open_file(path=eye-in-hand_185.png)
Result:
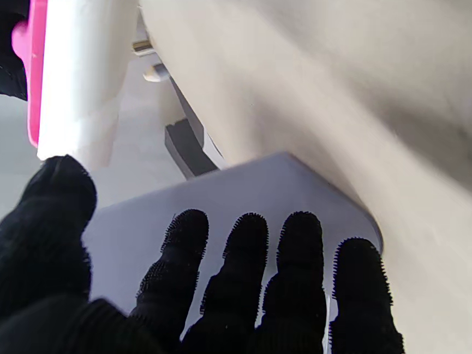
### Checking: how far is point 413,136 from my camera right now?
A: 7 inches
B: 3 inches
A

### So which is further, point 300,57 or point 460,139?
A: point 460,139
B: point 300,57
B

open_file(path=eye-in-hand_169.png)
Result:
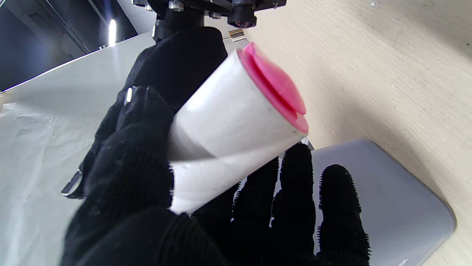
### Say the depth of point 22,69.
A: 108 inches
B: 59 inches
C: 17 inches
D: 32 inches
A

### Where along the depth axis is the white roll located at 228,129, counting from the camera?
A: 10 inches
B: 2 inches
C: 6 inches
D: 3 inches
D

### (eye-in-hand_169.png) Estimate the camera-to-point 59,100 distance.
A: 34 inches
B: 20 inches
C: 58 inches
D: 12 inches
A

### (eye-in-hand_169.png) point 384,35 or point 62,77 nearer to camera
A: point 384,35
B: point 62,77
A

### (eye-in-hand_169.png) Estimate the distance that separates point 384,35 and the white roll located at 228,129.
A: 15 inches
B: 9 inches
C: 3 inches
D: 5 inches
B

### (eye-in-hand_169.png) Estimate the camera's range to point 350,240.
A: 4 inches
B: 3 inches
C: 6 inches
A

